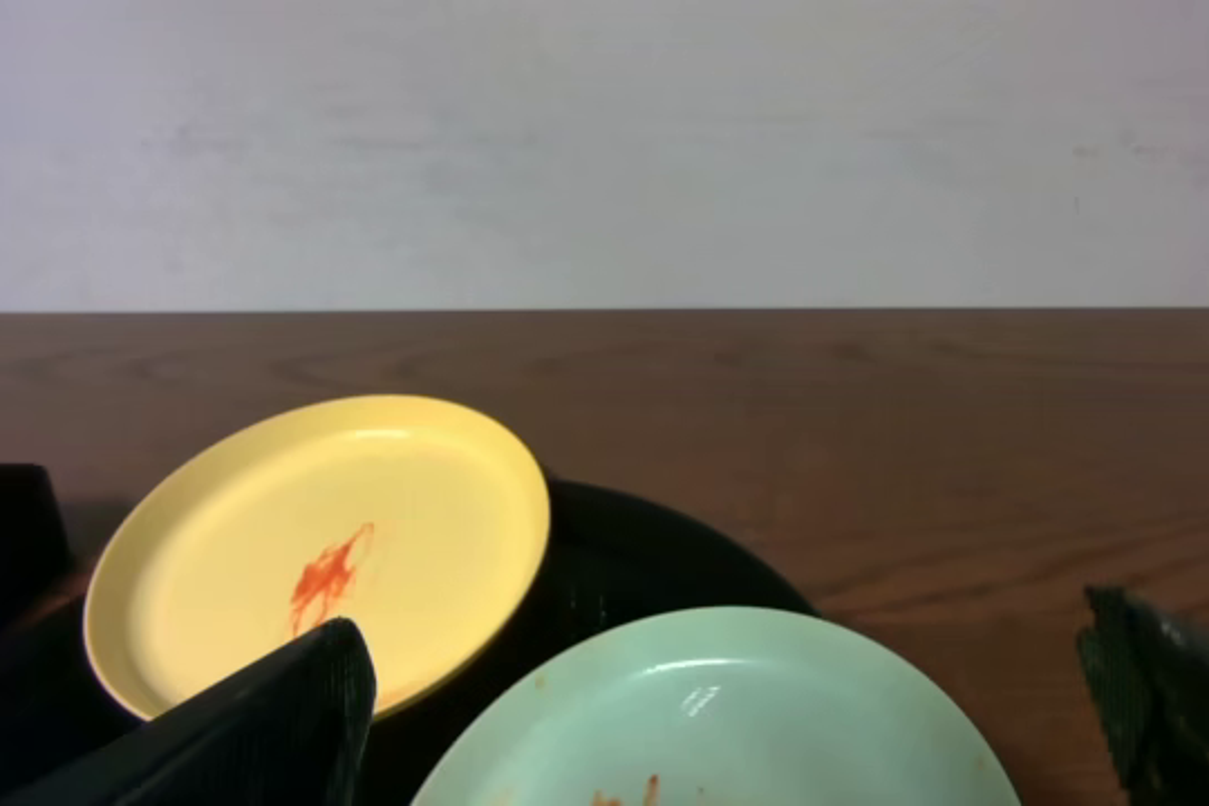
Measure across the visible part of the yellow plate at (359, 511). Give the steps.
Actual size ≈ 18.3 cm
Edges: (101, 559), (542, 554)
Apparent size = √((542 − 101)² + (559 − 554)²) = 441 px
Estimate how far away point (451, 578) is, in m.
0.31
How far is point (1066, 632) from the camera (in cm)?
32.3
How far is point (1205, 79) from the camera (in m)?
0.57
